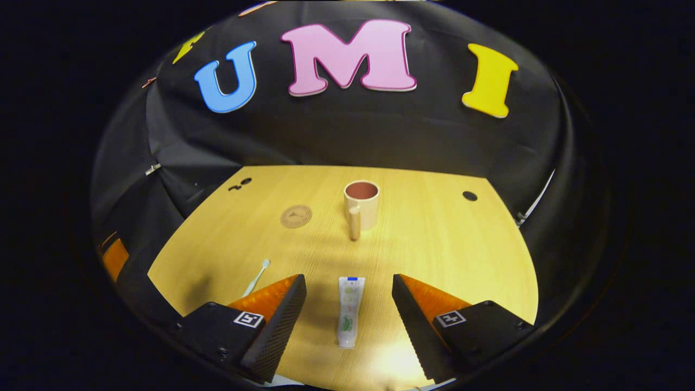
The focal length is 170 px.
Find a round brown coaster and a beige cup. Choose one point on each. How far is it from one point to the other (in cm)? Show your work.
Round brown coaster: at (296, 216), depth ≈ 45.5 cm
Beige cup: at (361, 206), depth ≈ 35.4 cm
Offset across the image ≈ 17.2 cm
Depth offset = 45.5 - 35.4 = 10.1 cm
Total distance = √(offset across the image² + depth offset²) = √(17.2² + 10.1²) = 19.9 cm
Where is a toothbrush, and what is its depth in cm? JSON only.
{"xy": [254, 282], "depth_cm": 28.1}
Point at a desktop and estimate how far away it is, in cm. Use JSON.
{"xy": [434, 239], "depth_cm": 35.6}
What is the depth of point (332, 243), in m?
0.374
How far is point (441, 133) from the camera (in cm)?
46.2
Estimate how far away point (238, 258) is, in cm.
33.4
